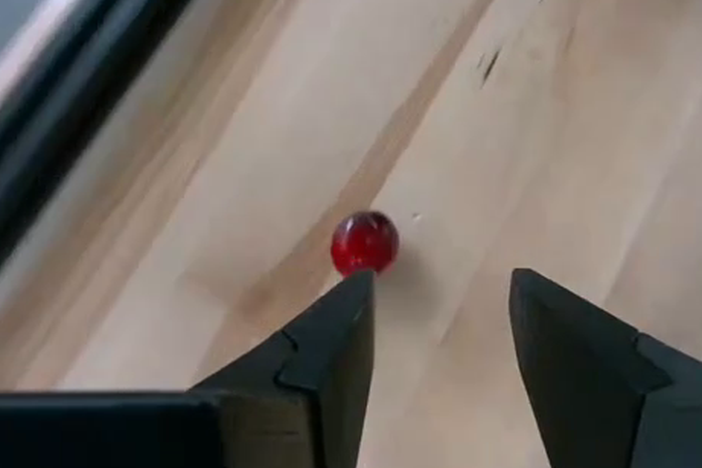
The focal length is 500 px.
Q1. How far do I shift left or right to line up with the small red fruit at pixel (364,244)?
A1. Left by 24 mm

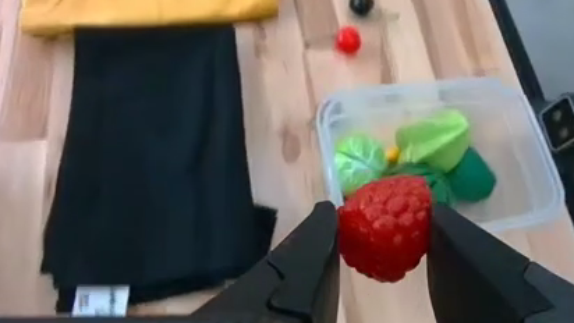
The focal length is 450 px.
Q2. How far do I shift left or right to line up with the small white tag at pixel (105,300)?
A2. Left by 186 mm

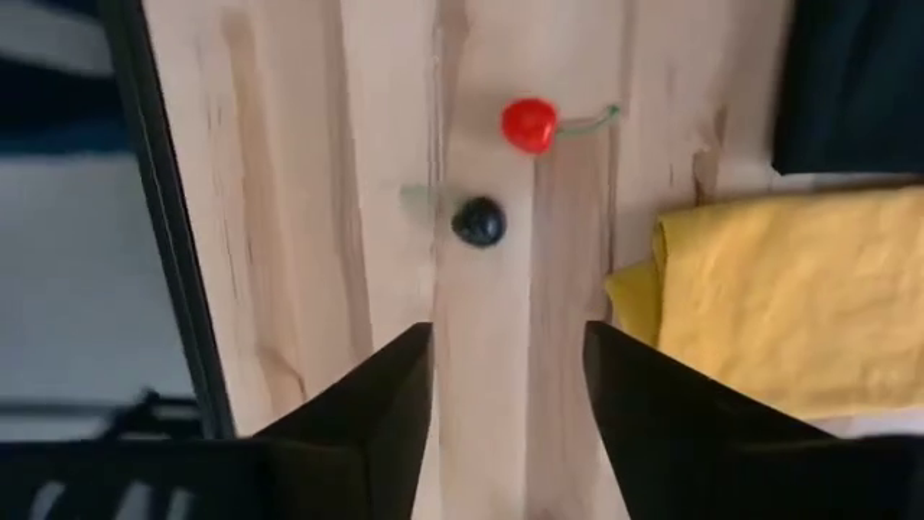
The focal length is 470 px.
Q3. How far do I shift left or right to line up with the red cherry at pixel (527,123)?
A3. Right by 14 mm

